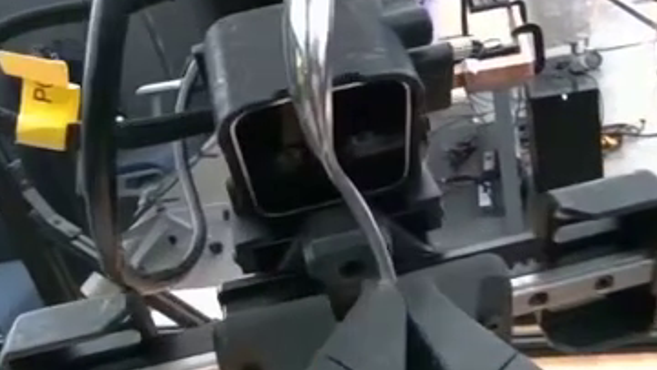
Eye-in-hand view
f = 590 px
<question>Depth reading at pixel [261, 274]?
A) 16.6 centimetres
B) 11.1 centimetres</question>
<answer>A</answer>
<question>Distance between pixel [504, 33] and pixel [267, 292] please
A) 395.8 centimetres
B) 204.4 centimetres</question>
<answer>B</answer>
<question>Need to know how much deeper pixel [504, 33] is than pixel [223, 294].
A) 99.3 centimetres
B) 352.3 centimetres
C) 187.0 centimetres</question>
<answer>C</answer>
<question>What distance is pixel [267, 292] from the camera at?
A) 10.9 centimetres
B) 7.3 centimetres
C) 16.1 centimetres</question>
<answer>C</answer>
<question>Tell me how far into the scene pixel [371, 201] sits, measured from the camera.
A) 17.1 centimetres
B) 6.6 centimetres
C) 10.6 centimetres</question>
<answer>A</answer>
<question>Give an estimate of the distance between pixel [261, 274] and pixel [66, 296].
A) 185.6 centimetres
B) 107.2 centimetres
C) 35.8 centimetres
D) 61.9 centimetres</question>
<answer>D</answer>
